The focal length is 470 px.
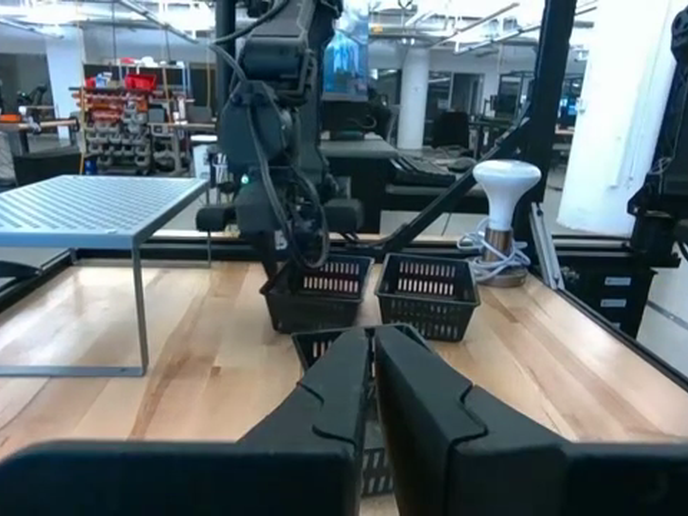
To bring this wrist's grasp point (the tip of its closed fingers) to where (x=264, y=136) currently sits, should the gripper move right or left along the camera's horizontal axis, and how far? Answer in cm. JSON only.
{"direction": "left", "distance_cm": 7.9}

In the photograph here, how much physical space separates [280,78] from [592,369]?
42.3cm

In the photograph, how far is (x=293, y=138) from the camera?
47.7 cm

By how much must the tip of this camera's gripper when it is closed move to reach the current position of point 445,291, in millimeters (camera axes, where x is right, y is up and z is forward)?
(124, -24, 499)

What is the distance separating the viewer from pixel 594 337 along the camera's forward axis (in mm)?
533

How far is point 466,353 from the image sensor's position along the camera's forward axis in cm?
48.8

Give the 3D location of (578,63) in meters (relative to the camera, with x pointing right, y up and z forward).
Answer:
(1.852, 1.537, 3.723)

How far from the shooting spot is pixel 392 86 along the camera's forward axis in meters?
3.612

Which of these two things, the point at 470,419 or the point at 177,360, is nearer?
the point at 470,419

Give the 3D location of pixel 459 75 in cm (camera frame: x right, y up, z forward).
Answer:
(87.6, 139.3, 357.3)

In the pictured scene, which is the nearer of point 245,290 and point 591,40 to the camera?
point 245,290

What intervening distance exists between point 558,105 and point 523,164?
113mm

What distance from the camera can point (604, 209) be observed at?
3553 millimetres

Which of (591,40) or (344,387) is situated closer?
(344,387)

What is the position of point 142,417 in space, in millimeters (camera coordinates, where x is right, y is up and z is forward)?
(-162, -128, 365)

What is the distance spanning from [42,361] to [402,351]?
1.533 ft

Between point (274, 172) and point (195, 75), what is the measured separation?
3860mm

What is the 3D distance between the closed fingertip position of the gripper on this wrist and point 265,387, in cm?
32.9

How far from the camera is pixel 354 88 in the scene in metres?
1.317

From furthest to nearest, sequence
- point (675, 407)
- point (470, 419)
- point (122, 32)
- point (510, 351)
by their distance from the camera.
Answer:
1. point (122, 32)
2. point (510, 351)
3. point (675, 407)
4. point (470, 419)

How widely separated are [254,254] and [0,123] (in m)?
4.163

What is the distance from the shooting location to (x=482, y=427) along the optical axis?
0.062 meters

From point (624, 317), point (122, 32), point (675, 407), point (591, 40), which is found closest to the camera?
point (675, 407)

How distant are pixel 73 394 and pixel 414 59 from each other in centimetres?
360.0

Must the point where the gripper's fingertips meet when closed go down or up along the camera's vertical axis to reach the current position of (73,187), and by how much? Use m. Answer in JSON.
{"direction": "up", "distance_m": 0.109}

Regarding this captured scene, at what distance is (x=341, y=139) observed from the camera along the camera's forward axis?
132.0cm

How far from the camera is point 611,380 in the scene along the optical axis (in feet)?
1.468
